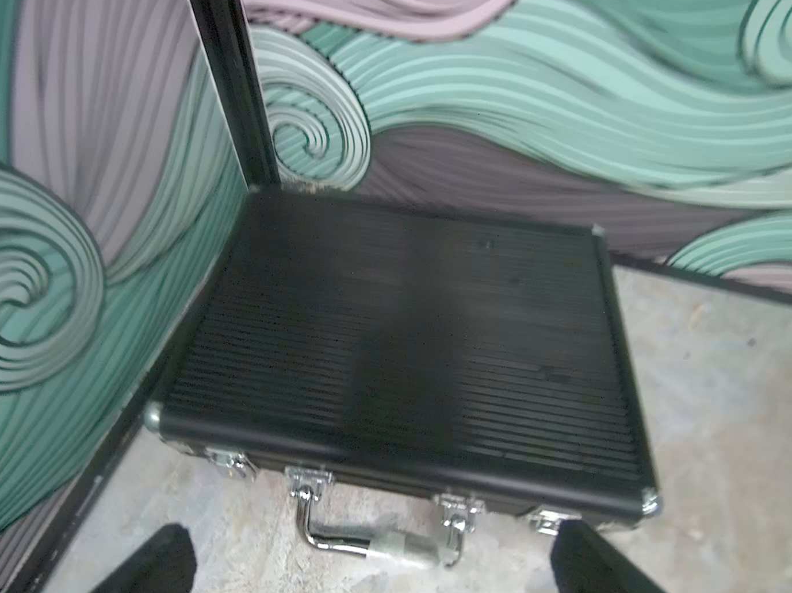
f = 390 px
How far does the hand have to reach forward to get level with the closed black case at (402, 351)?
about 14.9 centimetres
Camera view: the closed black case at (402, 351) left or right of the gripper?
right
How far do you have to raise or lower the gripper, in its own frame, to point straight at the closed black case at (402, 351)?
down 4.4 centimetres
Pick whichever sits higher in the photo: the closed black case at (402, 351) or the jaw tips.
the closed black case at (402, 351)
